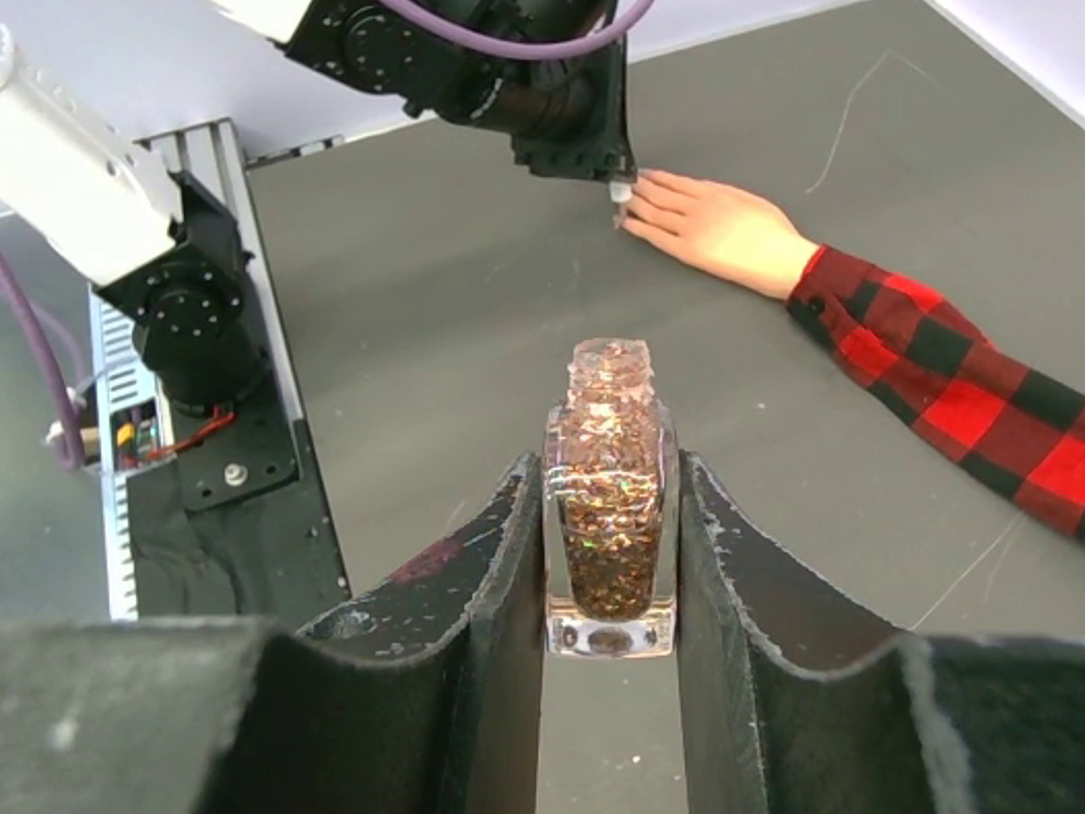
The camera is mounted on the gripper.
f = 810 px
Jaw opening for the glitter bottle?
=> 0.020 m
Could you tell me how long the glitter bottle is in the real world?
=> 0.053 m
